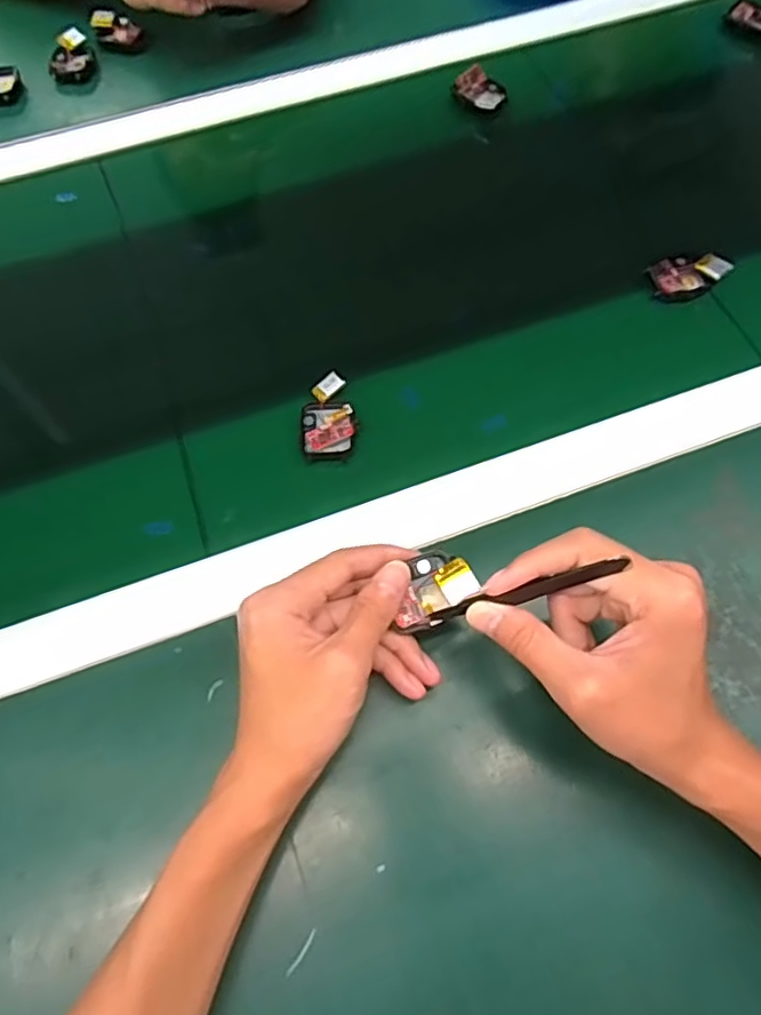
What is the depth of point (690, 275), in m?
0.485
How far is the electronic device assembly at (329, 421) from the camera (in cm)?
44.5
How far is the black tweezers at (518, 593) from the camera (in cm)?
31.6
